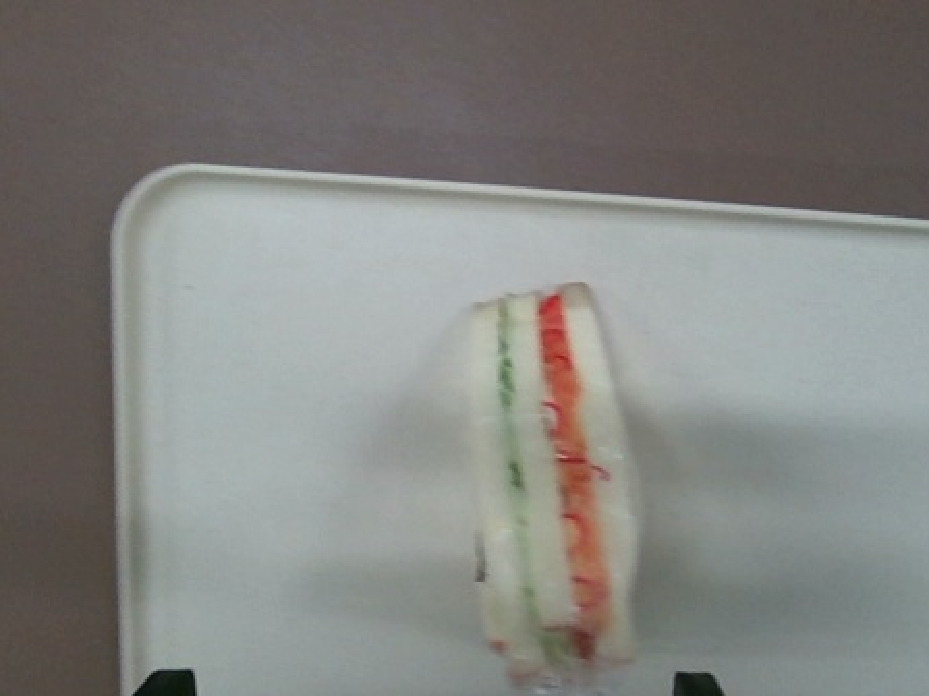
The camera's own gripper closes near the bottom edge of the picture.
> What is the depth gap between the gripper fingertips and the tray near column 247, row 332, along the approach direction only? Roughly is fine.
7in in the pointing direction.
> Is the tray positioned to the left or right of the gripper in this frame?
Left, judging by the image.
